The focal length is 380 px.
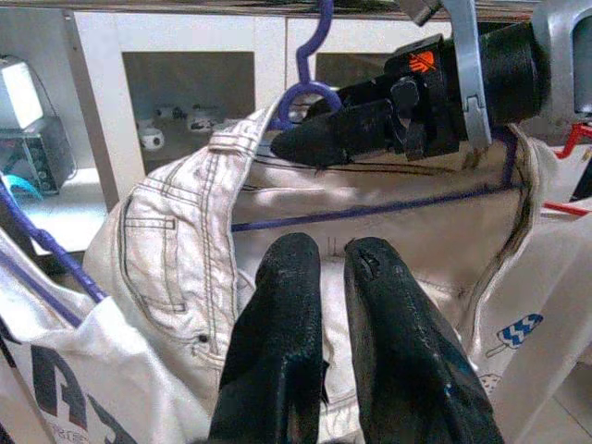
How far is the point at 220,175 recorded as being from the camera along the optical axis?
0.726ft

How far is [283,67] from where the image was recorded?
747 millimetres

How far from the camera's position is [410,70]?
7.55 inches

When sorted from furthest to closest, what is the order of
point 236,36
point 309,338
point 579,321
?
1. point 236,36
2. point 579,321
3. point 309,338

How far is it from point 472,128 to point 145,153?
75.4cm

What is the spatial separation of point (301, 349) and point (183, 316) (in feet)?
0.656

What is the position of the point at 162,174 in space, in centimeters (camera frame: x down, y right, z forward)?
(-3.3, -8.7, 24.0)

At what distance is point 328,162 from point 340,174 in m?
0.030

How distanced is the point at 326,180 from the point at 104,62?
600 millimetres

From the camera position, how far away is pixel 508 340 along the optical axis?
0.437 metres

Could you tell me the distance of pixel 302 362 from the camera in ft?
0.193

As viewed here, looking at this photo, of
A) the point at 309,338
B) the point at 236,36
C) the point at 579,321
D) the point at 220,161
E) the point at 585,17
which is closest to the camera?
the point at 309,338

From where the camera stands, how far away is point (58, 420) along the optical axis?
273mm

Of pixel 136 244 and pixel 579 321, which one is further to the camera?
pixel 579 321

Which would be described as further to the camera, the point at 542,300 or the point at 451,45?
the point at 542,300

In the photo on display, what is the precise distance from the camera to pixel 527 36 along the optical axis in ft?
0.576

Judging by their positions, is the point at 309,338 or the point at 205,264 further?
the point at 205,264

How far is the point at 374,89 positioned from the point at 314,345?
0.588 ft

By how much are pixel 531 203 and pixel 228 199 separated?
194mm

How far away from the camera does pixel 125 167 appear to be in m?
0.770

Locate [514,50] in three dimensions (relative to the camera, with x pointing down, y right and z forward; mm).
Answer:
(-84, 104, 175)

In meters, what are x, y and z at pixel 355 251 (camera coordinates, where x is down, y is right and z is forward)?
(0.006, 0.013, 0.086)

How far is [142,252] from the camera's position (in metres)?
0.240
